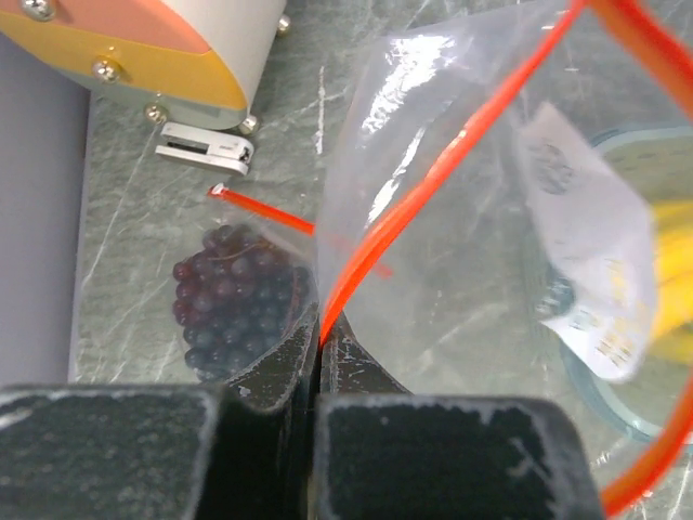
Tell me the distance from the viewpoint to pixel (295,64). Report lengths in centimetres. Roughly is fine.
49

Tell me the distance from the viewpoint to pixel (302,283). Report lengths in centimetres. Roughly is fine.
42

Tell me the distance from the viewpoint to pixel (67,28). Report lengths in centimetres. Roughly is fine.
33

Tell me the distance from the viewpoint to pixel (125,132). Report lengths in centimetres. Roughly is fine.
50

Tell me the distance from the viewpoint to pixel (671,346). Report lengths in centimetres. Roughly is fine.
38

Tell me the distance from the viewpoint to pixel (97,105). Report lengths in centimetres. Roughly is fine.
51

